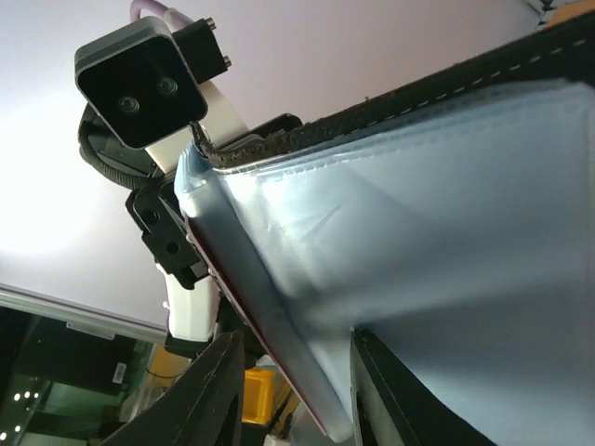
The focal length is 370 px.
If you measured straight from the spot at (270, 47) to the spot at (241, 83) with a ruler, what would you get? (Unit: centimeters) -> Best guess: 8.6 centimeters.
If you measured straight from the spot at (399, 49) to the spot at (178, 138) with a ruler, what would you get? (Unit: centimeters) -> Best guess: 66.4 centimeters.
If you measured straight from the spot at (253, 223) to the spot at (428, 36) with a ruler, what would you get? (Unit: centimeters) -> Best guess: 81.7 centimeters.
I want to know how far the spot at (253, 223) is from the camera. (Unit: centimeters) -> I'd estimate 8.7 centimeters.
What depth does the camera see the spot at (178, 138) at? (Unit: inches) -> The depth is 9.1 inches.
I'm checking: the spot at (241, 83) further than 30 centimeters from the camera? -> Yep.
